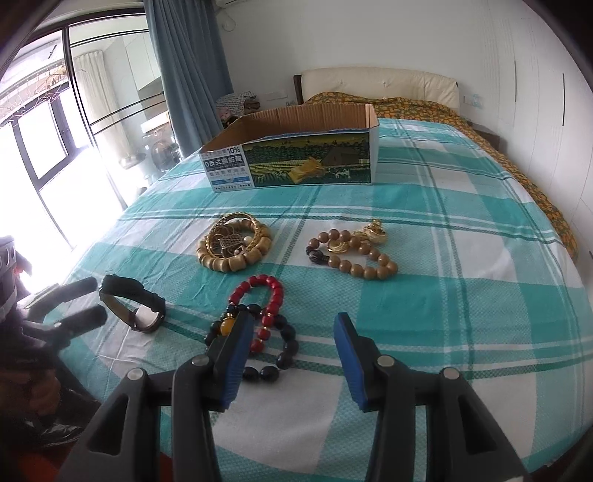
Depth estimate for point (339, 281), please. The depth of point (339, 281) is 19.9 cm.
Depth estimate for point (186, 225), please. The depth of point (186, 225) is 32.1 cm.
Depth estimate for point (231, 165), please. The depth of point (231, 165) is 33.5 cm.
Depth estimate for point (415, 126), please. The depth of point (415, 126) is 52.4 cm.
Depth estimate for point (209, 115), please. The depth of point (209, 115) is 162.8 cm.
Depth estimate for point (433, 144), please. The depth of point (433, 144) is 40.7 cm.
